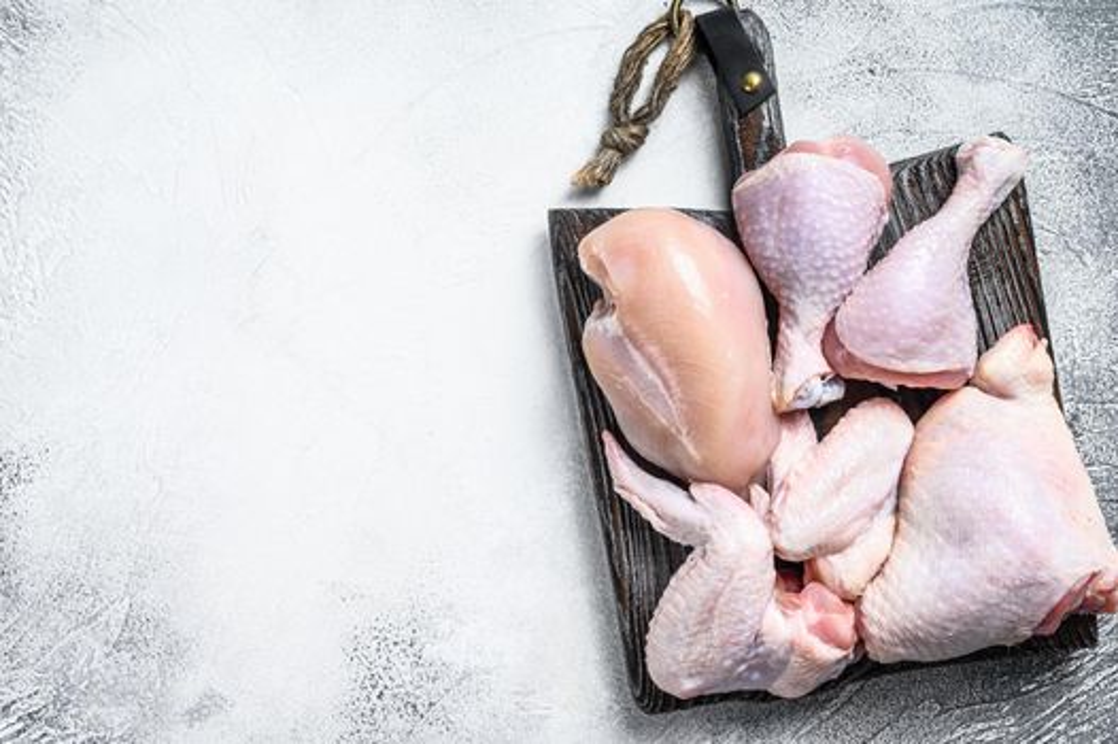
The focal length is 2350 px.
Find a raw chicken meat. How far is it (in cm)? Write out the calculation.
Pixel: (681, 345)
Edges: (634, 211), (732, 489)
Span in the image = sqrt((732 - 634)**2 + (489 - 211)**2) = 295 px
Actual span ~ 16.0 cm
Distance from the camera = focal length * actual span / span in the image = 2350 * 16.0 / 295 = 127.5 cm
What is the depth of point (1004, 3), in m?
1.44
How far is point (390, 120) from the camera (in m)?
1.36
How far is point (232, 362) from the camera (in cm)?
133.1
